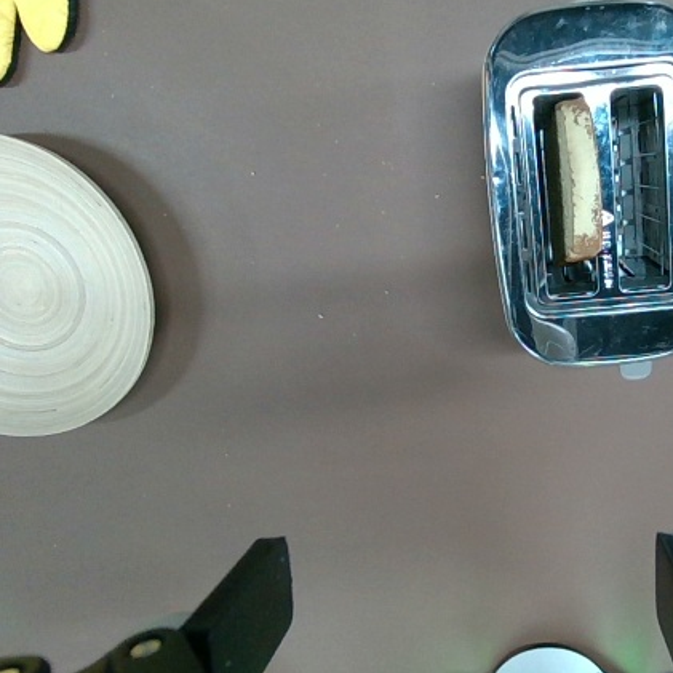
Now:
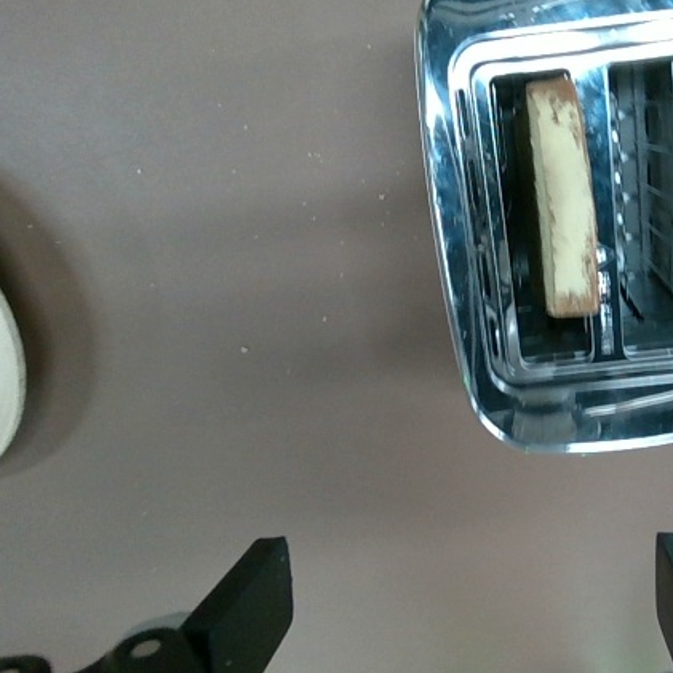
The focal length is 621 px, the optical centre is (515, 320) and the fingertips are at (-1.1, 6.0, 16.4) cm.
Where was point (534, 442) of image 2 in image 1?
[555, 359]
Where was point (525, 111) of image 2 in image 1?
[554, 121]
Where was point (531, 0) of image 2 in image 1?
[560, 52]
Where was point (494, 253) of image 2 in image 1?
[531, 218]
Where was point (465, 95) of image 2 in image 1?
[515, 109]
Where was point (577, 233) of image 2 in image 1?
[589, 194]
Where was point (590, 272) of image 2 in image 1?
[598, 222]
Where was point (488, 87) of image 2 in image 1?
[531, 104]
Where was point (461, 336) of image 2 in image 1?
[505, 274]
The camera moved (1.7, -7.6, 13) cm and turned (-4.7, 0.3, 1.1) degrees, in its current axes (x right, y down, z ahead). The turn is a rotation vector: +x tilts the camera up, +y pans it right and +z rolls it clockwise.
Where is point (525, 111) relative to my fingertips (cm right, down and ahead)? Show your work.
Same point in image 1: (554, 121)
Lens distortion: small
Corrected for the turn = (554, 121) rotated by (4.7, -0.3, -1.1) degrees = (547, 63)
Parallax in y = 63 - 111 = -48 px
Pixels from centre = 63 - 320 = -257 px
Depth = (focal length * move down - pixels from centre * move ahead) / parallax = (621 * (-7.6) - (-257) * 13) / (-48) = (-4719.6 - (-3341)) / (-48) = -1378.6 / (-48) = 28.7 cm
Right of the camera = (x - centre x) * depth / focal length = (525 - 515) * 28.7 / 621 = 0.5 cm
Down from the camera = (y - centre y) * depth / focal length = (111 - 320) * 28.7 / 621 = -9.7 cm
Offset = (right, down, depth) - fingertips = (0.5, -9.7, 28.7) - (-1.1, 6.0, 16.4) = (1.6, -15.7, 12.3) cm
Is that point where the fingertips would close? no
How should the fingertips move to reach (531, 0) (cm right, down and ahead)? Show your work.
Same point in image 1: (560, 52)
Lens distortion: small
Corrected for the turn = (560, 52) rotated by (4.7, -0.3, -1.1) degrees = (553, -12)
Parallax in x = 553 - 531 = 22 px
Pixels from centre = 553 - 515 = 38 px
Depth = (focal length * move right - pixels from centre * move ahead) / parallax = (621 * 1.7 - 38 * 13) / 22 = (1055.7 - 494) / 22 = 561.7 / 22 = 25.5 cm
Right of the camera ~ 0.7 cm
Down from the camera ~ -13.3 cm
Offset = (right, down, depth) - fingertips = (0.7, -13.3, 25.5) - (-1.1, 6.0, 16.4) = (1.8, -19.3, 9.1) cm
Is that point where the fingertips would close? no
